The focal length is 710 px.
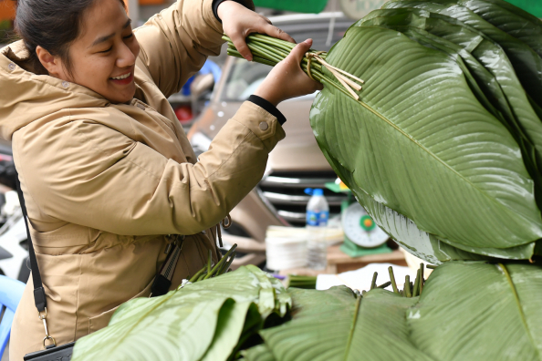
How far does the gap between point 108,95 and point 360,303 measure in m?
0.71

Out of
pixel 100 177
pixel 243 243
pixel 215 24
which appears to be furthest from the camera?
pixel 243 243

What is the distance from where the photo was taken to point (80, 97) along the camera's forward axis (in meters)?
1.40

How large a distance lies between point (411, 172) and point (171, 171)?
0.46m

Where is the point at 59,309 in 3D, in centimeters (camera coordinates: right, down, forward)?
(-42, 26, 149)

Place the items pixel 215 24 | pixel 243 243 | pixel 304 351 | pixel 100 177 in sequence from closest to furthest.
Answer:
pixel 304 351
pixel 100 177
pixel 215 24
pixel 243 243

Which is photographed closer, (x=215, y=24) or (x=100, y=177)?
(x=100, y=177)

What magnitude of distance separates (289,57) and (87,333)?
2.28ft

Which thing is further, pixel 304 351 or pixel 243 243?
pixel 243 243

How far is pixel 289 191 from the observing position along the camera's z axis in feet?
14.0

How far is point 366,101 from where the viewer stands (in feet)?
3.88

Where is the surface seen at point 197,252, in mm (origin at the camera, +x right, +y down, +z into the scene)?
(-158, 155, 1570)

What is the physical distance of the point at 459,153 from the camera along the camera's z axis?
41.7 inches

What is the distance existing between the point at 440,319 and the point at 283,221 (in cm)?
313

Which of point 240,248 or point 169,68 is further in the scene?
point 240,248

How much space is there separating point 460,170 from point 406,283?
25 cm

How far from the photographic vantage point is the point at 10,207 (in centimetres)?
489

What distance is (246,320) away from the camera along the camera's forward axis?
97cm

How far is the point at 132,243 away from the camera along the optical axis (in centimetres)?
145

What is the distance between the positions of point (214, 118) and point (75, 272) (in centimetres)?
335

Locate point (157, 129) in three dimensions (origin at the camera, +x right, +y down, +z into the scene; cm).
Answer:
(-23, -11, 150)

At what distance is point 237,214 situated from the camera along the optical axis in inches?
160

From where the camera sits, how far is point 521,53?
1.10 meters
